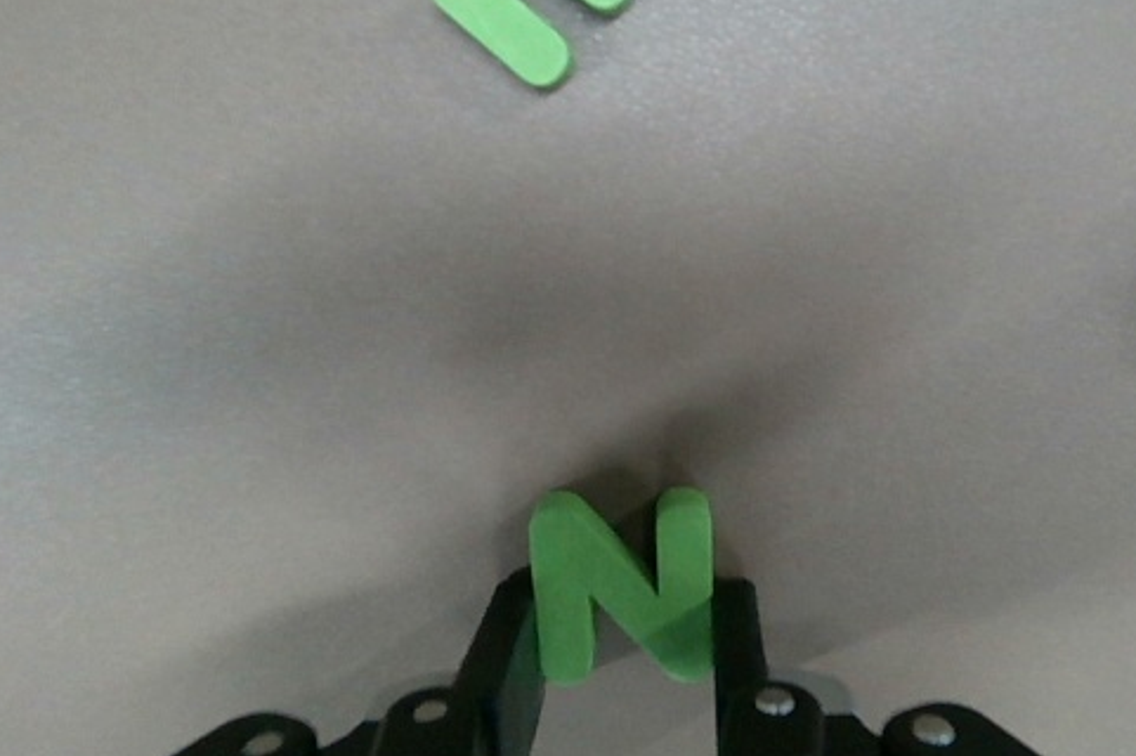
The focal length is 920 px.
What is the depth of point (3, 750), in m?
0.157
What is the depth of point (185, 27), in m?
0.137
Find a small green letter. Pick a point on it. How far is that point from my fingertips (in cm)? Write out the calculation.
Where the fingertips would meet: pixel (625, 629), depth ≈ 16.4 cm
Small green letter: pixel (582, 565), depth ≈ 14.4 cm
Forward = object depth - fingertip depth = 14.4 - 16.4 = -2.0 cm
Right of the fingertips ≈ -0.5 cm
Down from the fingertips ≈ -1.7 cm
Total distance = sqrt(forward^2 + right^2 + down^2) = sqrt((-2.0)^2 + (-0.5)^2 + (-1.7)^2) = 2.7 cm
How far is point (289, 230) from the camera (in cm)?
14.3
